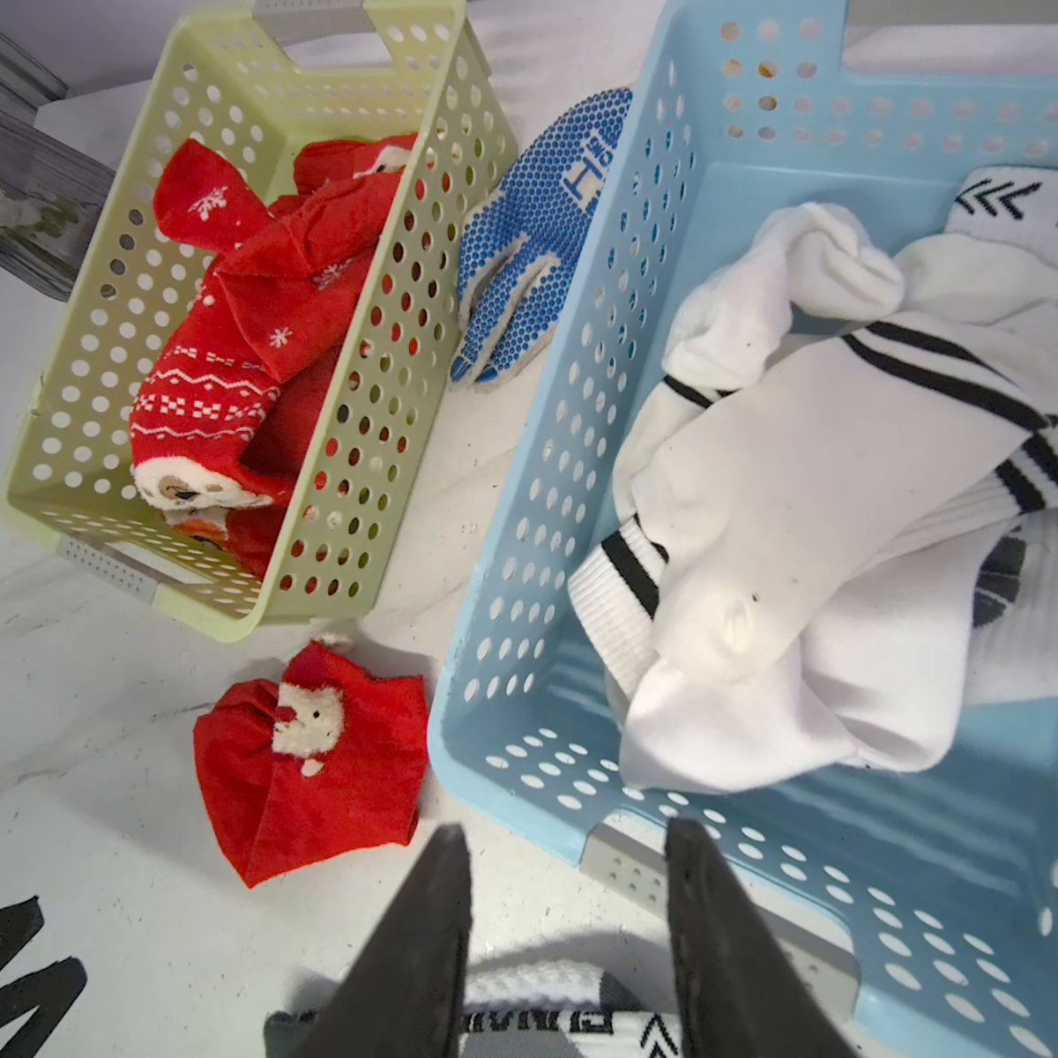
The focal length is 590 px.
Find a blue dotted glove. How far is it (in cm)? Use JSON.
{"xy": [528, 226], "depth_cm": 32.3}
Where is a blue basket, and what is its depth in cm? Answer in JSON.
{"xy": [1033, 879], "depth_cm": 20.4}
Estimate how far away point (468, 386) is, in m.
0.32
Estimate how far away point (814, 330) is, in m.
0.26
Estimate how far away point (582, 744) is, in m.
0.26
